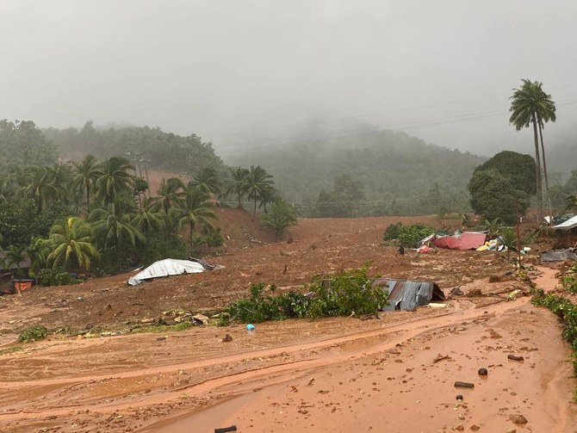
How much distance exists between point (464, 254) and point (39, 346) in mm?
23465

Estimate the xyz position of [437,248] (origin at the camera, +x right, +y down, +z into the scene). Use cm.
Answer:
(1105, 236, 3238)

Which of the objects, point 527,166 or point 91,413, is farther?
point 527,166

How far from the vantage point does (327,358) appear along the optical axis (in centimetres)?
945

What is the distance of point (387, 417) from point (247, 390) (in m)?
2.69

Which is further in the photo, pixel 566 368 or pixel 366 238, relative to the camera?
pixel 366 238

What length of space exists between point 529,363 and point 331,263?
19.3 m

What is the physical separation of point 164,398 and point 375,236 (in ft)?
121

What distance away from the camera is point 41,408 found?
7996 mm

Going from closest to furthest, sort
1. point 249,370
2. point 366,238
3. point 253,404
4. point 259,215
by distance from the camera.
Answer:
1. point 253,404
2. point 249,370
3. point 366,238
4. point 259,215

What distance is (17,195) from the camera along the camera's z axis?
4303cm

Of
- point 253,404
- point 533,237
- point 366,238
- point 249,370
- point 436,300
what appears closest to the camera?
point 253,404

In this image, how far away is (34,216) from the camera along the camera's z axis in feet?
123

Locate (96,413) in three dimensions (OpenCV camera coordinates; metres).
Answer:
(-3.21, 3.29, 7.31)

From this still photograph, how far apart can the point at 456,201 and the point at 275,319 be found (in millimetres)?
66048

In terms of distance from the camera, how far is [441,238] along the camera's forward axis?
109ft

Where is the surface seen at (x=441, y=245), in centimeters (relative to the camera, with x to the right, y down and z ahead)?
(1148, 220, 3288)

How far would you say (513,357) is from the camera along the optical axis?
817 centimetres

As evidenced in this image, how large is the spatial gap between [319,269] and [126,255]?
19.6 m

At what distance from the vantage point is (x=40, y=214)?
126 ft

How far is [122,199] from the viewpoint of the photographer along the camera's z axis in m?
37.9

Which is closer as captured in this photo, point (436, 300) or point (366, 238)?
point (436, 300)

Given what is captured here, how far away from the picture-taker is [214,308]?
57.3ft
